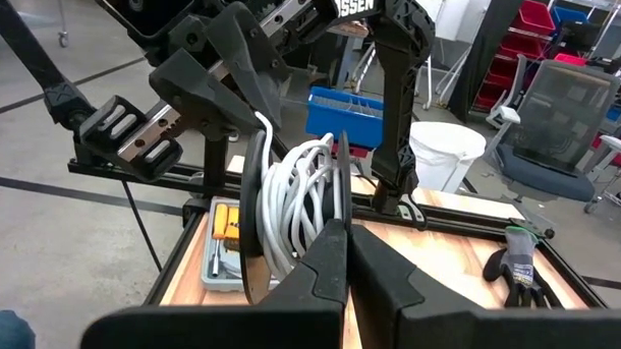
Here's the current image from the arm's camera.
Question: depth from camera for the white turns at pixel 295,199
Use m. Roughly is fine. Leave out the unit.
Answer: 0.1

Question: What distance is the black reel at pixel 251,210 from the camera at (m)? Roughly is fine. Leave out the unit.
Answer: 0.1

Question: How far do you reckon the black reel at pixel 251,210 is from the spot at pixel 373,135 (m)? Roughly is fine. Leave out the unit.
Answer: 2.0

